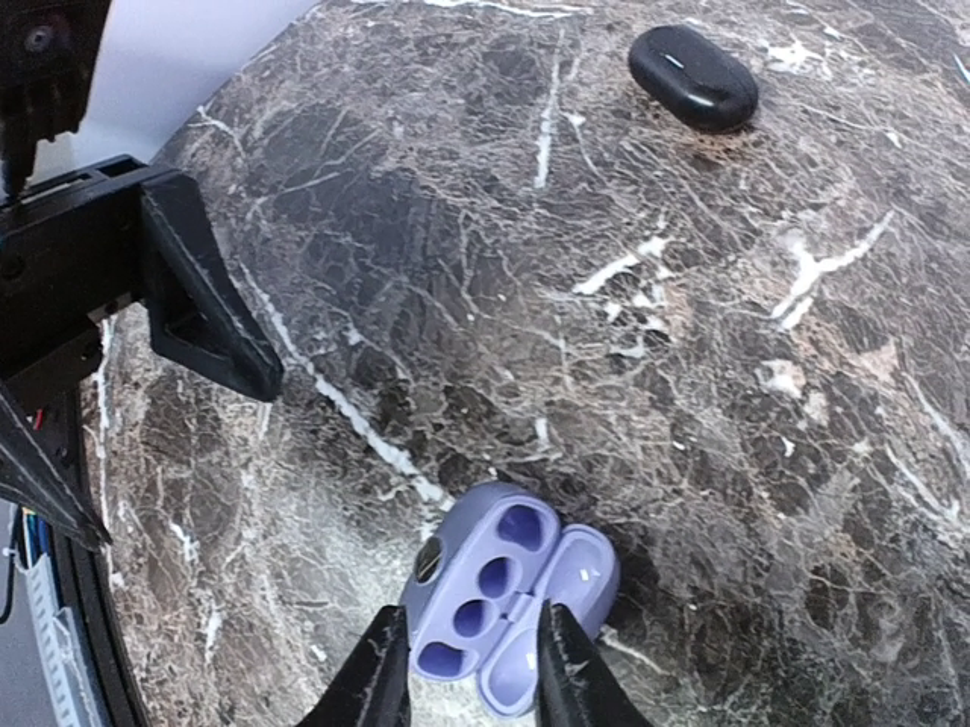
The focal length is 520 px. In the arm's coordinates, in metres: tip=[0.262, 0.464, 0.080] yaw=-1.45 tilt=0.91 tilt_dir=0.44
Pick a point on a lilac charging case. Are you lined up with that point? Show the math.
Lilac charging case: pixel (500, 556)
Spot straight below the gripper: (539, 610)
Gap right in the image: about -0.007 m
Gap up in the image: about 0.016 m
Image right, in the arm's axes = (cos(yaw), sin(yaw)) = (cos(-1.45), sin(-1.45)) = (0.121, -0.993)
Image up, in the arm's axes = (-sin(yaw), cos(yaw)) = (0.993, 0.121)
Move = gap right * image right + gap up * image up = -0.007 * (0.121, -0.993) + 0.016 * (0.993, 0.121) = (0.015, 0.009) m
Target = tip + move = (0.262, 0.464) + (0.015, 0.009) = (0.277, 0.473) m
Distance to move = sqrt(0.015^2 + 0.009^2) = 0.017 m
Lined up (within 0.02 m)? 0.017 < 0.02, so yes
